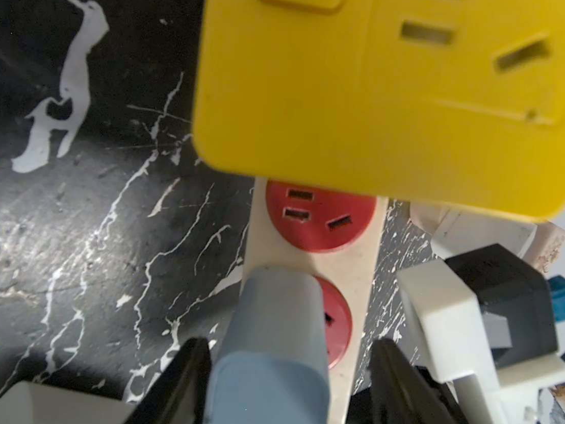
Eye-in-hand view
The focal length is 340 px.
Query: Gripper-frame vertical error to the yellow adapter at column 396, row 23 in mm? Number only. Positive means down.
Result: -82
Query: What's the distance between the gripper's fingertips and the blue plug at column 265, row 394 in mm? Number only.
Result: 25
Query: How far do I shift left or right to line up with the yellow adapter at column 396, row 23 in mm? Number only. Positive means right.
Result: 16
